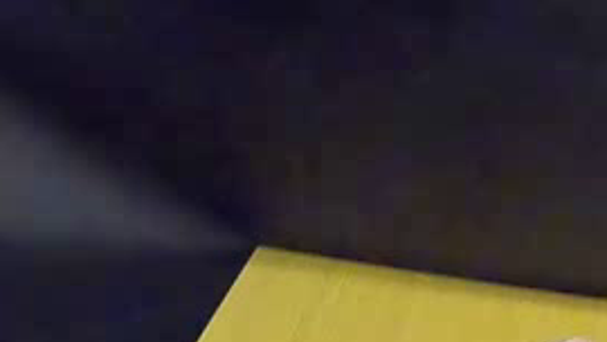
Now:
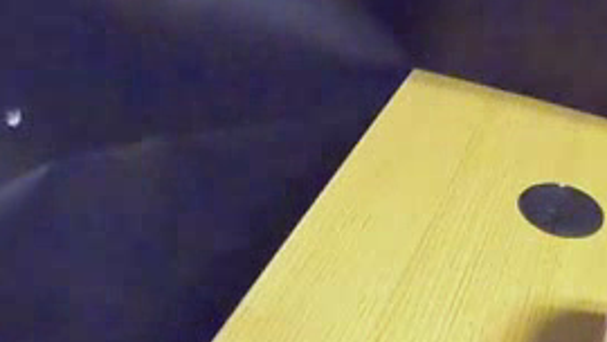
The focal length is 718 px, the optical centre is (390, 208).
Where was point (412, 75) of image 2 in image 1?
[254, 255]
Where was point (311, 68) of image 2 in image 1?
[157, 263]
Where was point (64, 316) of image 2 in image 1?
out of view
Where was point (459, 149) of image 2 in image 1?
[288, 329]
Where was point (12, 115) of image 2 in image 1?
out of view
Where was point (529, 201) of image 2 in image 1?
out of view
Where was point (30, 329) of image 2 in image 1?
out of view
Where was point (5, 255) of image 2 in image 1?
out of view
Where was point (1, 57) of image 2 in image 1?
out of view
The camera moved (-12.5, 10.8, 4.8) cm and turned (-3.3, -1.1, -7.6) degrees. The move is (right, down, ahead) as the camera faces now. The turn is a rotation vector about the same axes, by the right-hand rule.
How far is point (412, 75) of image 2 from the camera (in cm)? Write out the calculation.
In image 1: (254, 255)
Lens distortion: too large to triangulate
Depth by eye ~ 55.5 cm
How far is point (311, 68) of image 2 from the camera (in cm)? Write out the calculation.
In image 1: (157, 263)
Lens distortion: too large to triangulate
Depth by eye ~ 51.3 cm
